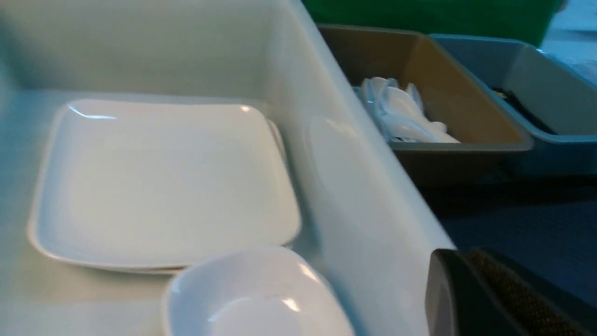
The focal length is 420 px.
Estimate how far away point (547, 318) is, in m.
0.09
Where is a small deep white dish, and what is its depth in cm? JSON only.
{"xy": [253, 293], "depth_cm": 36.0}
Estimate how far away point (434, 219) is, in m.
0.29
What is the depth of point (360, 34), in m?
0.64
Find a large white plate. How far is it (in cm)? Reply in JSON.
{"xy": [164, 187], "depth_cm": 45.5}
